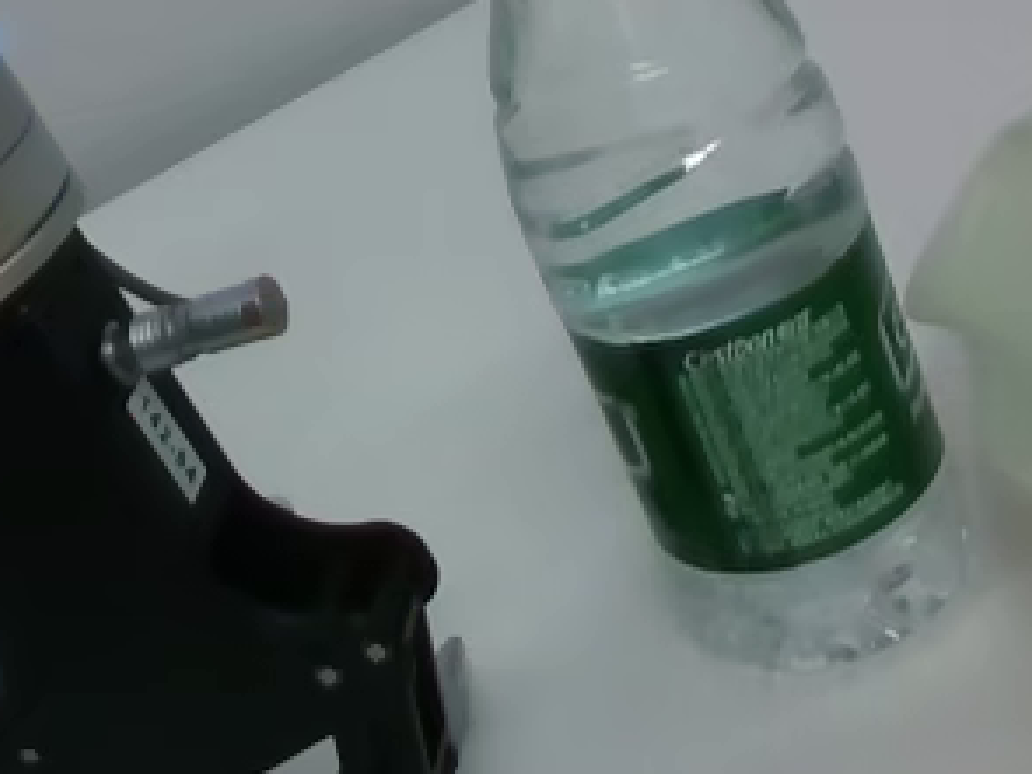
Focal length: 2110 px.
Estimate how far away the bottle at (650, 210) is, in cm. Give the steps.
Physical span ≈ 5.7 cm
Edge pixels: (532, 250), (844, 146)
Span in pixels = √((844 - 532)² + (250 - 146)²) = 329 px
Depth = focal length × physical span / span in pixels = 2110 × 5.7 / 329 = 36.6 cm
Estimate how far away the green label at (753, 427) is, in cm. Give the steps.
Physical span ≈ 5.6 cm
Edge pixels: (631, 473), (920, 365)
Span in pixels = √((920 - 631)² + (473 - 365)²) = 309 px
Depth = focal length × physical span / span in pixels = 2110 × 5.6 / 309 = 38.2 cm
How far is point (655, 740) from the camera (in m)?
0.41
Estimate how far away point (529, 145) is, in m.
0.37
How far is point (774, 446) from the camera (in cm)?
37.8
